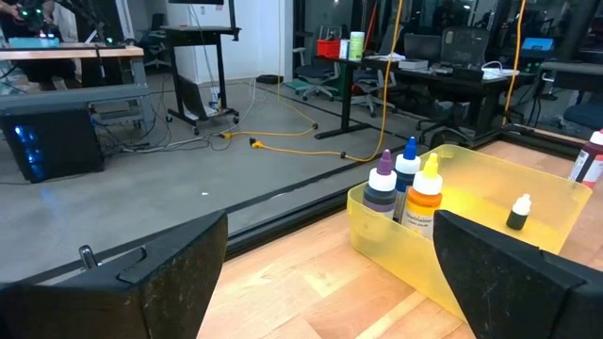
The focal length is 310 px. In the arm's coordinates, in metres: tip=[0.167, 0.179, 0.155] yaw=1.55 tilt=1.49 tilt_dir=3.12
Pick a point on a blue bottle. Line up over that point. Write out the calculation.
Blue bottle: at (407, 160)
Where the gripper would land: below the image
Gap right in the image ≈ 0.109 m
Gap up in the image ≈ 0.228 m
Image right, in the arm's axes = (cos(yaw), sin(yaw)) = (cos(1.55), sin(1.55)) = (0.021, 1.000)
Image up, in the arm's axes = (-sin(yaw), cos(yaw)) = (-1.000, 0.021)
Move = gap right × image right + gap up × image up = 0.109 × (0.021, 1.000) + 0.228 × (-1.000, 0.021) = (-0.226, 0.114) m
Goal = tip + move = (0.167, 0.179) + (-0.226, 0.114) = (-0.059, 0.293) m
Distance to move = √((-0.226)² + 0.114²) = 0.253 m
Lined up already (within 0.02 m)? 0.253 ≥ 0.02, so no
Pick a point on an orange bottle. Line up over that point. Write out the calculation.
Orange bottle: at (424, 199)
Where the gripper would land: below the image
Gap right in the image ≈ 0.113 m
Gap up in the image ≈ 0.172 m
Image right, in the arm's axes = (cos(yaw), sin(yaw)) = (cos(1.55), sin(1.55)) = (0.021, 1.000)
Image up, in the arm's axes = (-sin(yaw), cos(yaw)) = (-1.000, 0.021)
Move = gap right × image right + gap up × image up = 0.113 × (0.021, 1.000) + 0.172 × (-1.000, 0.021) = (-0.170, 0.117) m
Goal = tip + move = (0.167, 0.179) + (-0.170, 0.117) = (-0.003, 0.296) m
Distance to move = √((-0.170)² + 0.117²) = 0.206 m
Lined up already (within 0.02 m)? 0.206 ≥ 0.02, so no
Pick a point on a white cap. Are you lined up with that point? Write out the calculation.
White cap: at (522, 207)
Where the gripper would land: below the image
Gap right in the image ≈ 0.266 m
Gap up in the image ≈ 0.232 m
Image right, in the arm's axes = (cos(yaw), sin(yaw)) = (cos(1.55), sin(1.55)) = (0.021, 1.000)
Image up, in the arm's axes = (-sin(yaw), cos(yaw)) = (-1.000, 0.021)
Move = gap right × image right + gap up × image up = 0.266 × (0.021, 1.000) + 0.232 × (-1.000, 0.021) = (-0.226, 0.271) m
Goal = tip + move = (0.167, 0.179) + (-0.226, 0.271) = (-0.059, 0.450) m
Distance to move = √((-0.226)² + 0.271²) = 0.353 m
Lined up (within 0.02 m)? 0.353 ≥ 0.02, so no
